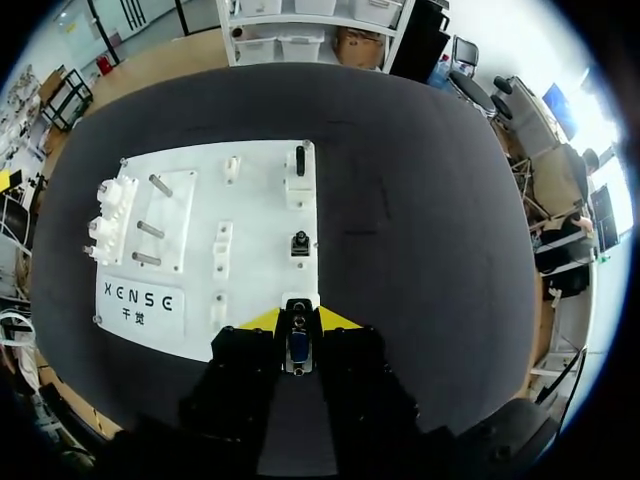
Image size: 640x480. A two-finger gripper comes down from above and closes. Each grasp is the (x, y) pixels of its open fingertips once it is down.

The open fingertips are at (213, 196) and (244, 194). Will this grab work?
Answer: No

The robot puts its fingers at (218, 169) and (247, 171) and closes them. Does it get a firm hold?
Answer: Yes

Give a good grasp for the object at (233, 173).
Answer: [[218, 171], [247, 169]]

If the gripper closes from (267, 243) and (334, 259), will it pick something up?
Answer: Yes

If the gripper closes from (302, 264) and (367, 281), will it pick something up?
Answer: No

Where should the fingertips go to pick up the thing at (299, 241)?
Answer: [[278, 249], [320, 249]]

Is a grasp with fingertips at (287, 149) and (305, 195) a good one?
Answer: Yes

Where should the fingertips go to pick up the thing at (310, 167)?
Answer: [[272, 174], [326, 171]]

